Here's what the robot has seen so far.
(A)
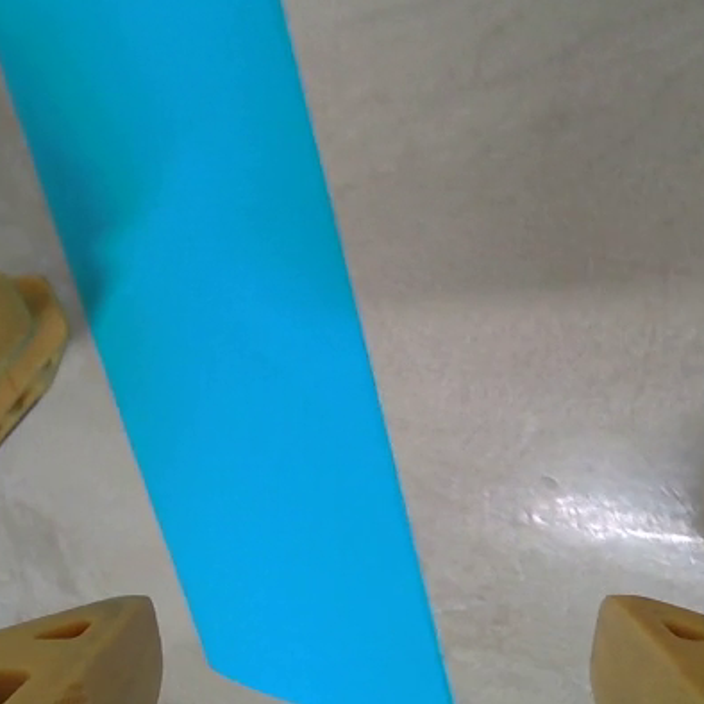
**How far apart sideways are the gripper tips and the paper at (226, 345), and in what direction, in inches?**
left by 1.4 inches

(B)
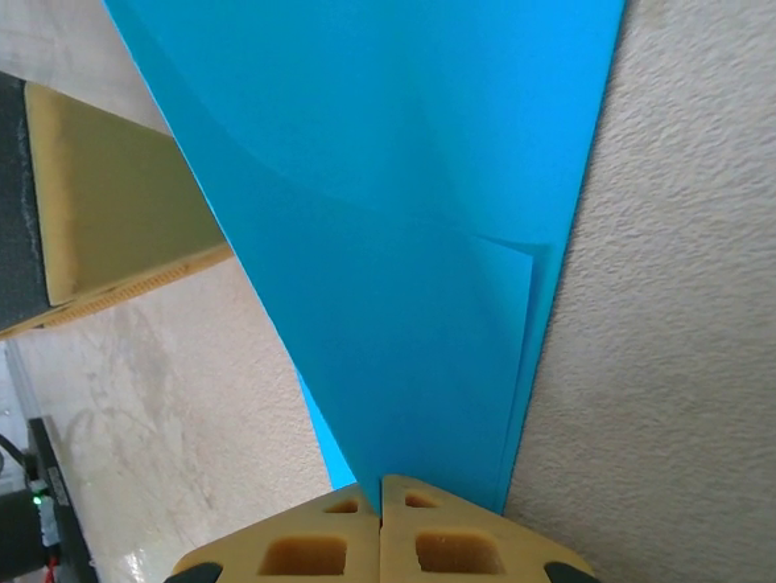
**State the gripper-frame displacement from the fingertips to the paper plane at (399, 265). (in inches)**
right by 0.1 inches, then up by 1.5 inches, then forward by 0.8 inches

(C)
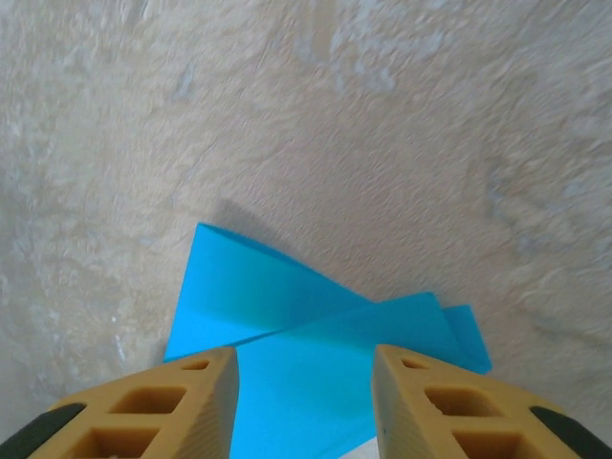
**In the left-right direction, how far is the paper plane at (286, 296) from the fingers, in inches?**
left by 0.2 inches

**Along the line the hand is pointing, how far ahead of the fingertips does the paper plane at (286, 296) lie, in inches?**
0.6 inches

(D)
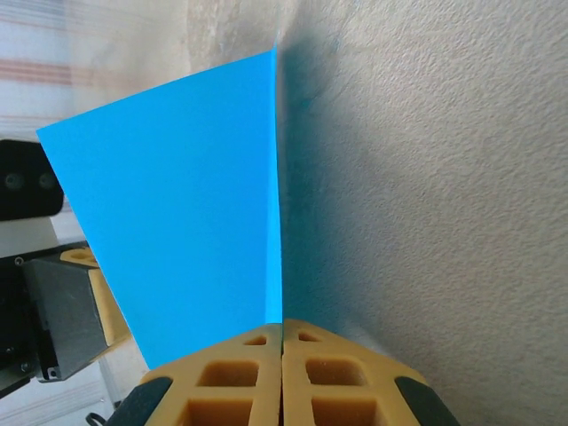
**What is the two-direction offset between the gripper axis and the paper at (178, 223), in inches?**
left by 1.4 inches, then up by 0.7 inches

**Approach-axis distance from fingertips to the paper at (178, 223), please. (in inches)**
1.3 inches

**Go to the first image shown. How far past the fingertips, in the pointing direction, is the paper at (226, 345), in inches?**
3.1 inches

